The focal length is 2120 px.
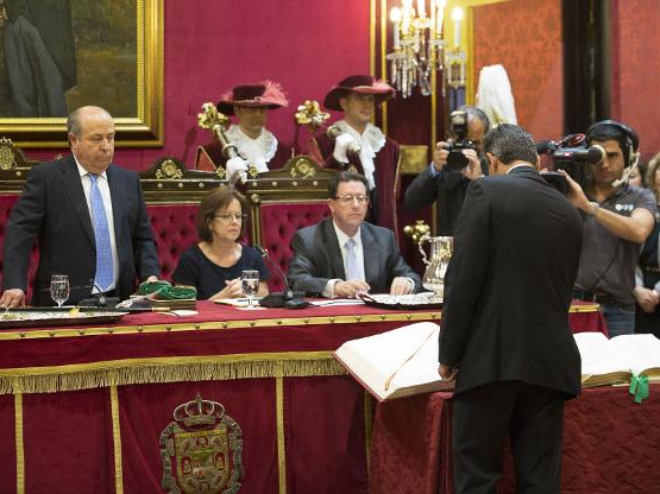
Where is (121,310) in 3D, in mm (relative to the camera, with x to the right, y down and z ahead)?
(-799, 244, 8140)

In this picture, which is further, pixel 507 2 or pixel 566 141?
pixel 507 2

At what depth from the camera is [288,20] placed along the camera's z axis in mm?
14601

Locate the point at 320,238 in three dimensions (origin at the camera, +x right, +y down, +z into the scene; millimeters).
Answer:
(-45, -43, 10133)

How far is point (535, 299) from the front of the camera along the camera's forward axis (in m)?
6.28

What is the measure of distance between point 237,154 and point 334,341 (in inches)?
190

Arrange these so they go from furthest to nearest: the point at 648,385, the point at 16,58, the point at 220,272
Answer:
the point at 16,58 > the point at 220,272 > the point at 648,385

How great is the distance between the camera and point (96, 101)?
13.6 meters

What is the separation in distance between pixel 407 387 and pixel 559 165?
311 cm

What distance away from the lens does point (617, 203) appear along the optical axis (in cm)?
998

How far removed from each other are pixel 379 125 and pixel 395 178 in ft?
2.94

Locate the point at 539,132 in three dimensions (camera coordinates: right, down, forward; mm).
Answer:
(1576, -864, 15955)

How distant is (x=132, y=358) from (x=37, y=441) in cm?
47

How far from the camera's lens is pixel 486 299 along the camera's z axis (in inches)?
247

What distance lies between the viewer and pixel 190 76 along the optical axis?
46.5 feet

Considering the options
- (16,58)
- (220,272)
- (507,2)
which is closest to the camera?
(220,272)

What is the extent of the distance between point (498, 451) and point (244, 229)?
507 centimetres

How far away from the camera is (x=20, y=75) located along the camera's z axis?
43.6ft

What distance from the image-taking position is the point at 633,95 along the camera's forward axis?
51.2ft

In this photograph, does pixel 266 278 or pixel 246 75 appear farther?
pixel 246 75

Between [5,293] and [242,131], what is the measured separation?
4.99 meters

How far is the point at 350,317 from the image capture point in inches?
324

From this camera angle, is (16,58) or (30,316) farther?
(16,58)
